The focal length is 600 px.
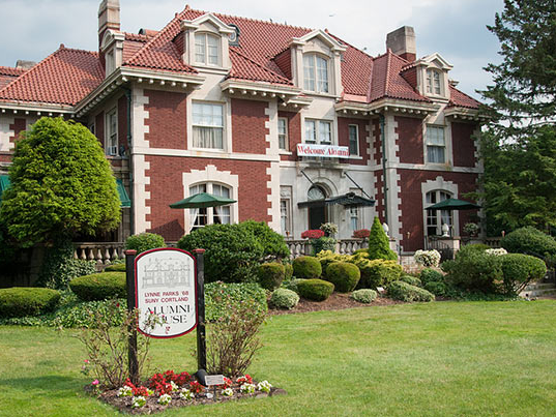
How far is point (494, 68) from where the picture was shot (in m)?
27.9

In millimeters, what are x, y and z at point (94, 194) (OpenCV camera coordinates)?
(-5055, -400, 16197)

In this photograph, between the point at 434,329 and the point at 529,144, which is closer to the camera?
the point at 434,329

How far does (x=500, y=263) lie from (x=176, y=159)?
10.7 m

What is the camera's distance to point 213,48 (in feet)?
70.3

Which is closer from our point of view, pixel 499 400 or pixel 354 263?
pixel 499 400

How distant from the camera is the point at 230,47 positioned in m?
22.8

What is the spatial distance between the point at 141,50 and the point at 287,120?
6.75 m

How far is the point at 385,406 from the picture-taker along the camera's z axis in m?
6.53

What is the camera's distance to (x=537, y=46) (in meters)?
26.4

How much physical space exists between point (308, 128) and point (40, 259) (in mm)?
12184

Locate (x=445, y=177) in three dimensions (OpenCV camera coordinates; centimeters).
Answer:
(758, -141, 2770)

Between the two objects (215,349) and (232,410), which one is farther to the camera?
(215,349)

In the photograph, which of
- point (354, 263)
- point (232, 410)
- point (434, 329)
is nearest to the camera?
point (232, 410)

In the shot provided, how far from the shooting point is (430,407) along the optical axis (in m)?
6.50

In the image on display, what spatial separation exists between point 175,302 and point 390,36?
26.8 metres

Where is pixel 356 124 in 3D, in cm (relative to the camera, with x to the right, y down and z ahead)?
(342, -367, 2643)

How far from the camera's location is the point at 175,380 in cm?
717

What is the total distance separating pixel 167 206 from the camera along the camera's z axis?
2003cm

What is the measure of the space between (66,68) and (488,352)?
21419 mm

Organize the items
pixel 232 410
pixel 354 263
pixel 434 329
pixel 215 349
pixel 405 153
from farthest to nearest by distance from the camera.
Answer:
1. pixel 405 153
2. pixel 354 263
3. pixel 434 329
4. pixel 215 349
5. pixel 232 410

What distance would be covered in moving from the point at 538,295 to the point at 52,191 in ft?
47.9

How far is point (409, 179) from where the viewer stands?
2660 centimetres
